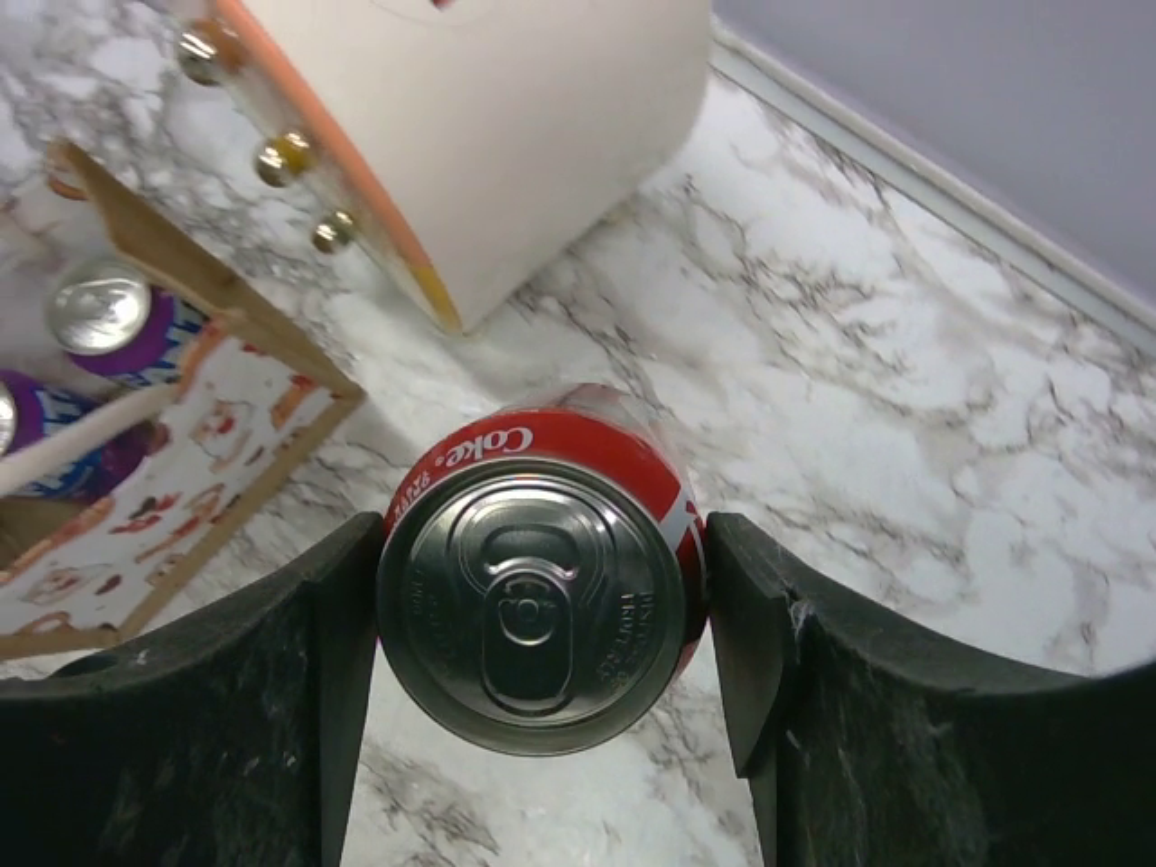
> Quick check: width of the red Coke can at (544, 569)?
60 mm.
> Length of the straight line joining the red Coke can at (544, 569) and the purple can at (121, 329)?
332 mm.
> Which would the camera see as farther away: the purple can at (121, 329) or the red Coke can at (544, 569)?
The purple can.
